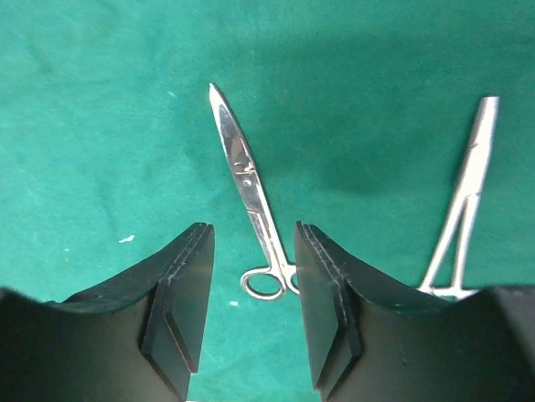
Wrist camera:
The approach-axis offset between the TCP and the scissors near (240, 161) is 2.9 cm.
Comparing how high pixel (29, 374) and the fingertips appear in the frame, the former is lower.
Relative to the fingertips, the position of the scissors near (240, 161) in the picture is higher.
